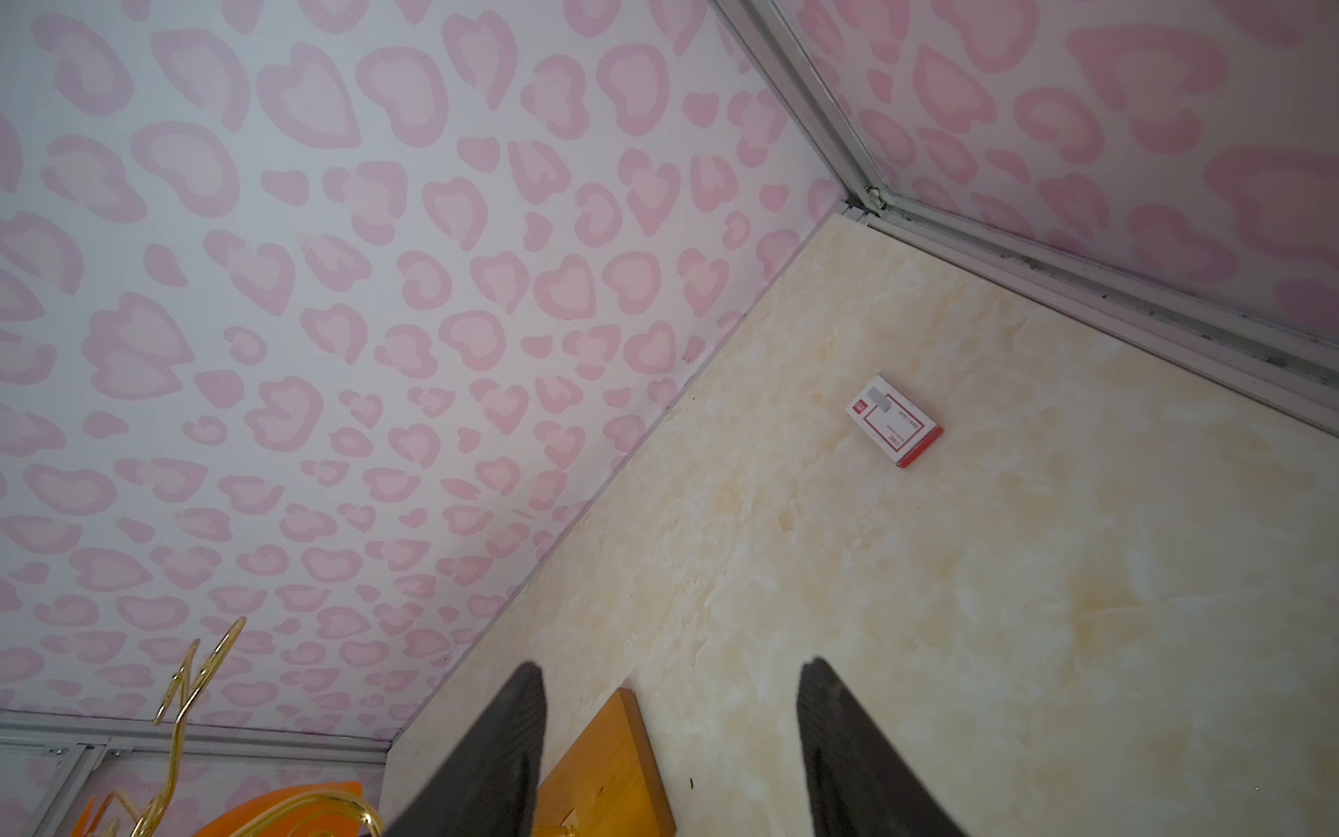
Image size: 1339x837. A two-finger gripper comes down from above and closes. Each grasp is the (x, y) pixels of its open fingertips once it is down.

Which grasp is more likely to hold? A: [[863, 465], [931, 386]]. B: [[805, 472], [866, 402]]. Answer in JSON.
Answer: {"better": "A", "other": "finger_hits_object"}

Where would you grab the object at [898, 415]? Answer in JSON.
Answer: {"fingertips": [[863, 449], [922, 393]]}

